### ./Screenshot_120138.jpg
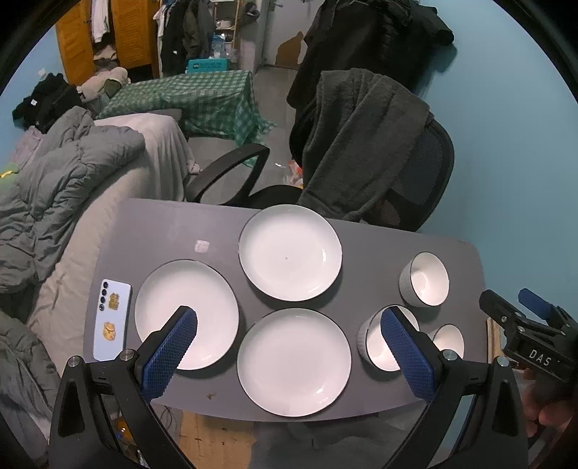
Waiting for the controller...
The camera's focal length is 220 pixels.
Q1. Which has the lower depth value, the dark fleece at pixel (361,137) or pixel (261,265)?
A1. pixel (261,265)

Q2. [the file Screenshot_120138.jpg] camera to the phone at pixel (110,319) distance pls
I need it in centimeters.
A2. approximately 25.8 cm

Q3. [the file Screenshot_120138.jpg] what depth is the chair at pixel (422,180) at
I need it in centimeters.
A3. approximately 42.8 cm

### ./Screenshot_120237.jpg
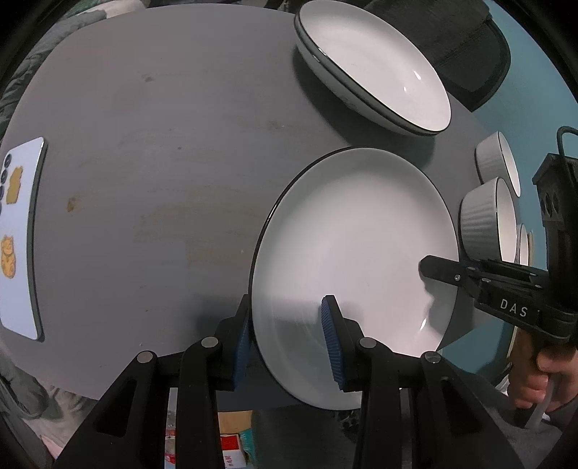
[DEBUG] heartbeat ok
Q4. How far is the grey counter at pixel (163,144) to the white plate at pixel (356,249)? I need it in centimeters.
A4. approximately 12.9 cm

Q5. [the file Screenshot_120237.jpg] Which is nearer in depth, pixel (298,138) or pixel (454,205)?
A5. pixel (298,138)

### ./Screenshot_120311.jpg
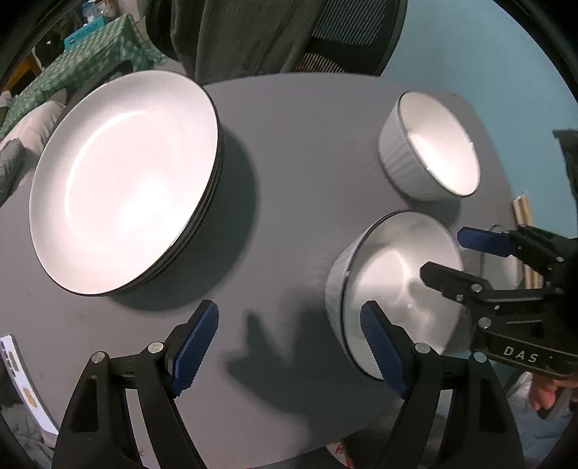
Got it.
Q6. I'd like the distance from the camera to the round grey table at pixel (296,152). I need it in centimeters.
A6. approximately 16.9 cm

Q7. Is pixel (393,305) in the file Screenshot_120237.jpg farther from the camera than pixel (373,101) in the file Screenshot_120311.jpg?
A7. nope

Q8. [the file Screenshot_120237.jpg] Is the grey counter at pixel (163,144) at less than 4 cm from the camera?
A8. nope

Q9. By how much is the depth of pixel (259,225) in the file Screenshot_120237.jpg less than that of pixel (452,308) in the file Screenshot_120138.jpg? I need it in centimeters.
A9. 25.2 cm

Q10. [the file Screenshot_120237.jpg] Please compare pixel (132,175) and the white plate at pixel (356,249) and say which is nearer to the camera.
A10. pixel (132,175)

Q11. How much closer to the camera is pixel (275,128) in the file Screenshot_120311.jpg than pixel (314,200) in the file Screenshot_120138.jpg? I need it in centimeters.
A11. 46.8 cm

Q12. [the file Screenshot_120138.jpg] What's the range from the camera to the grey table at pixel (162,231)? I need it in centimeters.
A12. approximately 34.5 cm

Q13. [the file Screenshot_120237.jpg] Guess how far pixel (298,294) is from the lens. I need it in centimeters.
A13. approximately 11.4 cm

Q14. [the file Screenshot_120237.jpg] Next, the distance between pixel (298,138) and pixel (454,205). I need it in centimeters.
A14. approximately 18.3 cm

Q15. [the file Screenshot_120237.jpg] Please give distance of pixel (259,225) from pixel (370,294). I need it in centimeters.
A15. approximately 8.1 cm

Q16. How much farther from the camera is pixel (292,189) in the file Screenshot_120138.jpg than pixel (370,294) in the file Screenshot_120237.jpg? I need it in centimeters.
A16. 54.8 cm

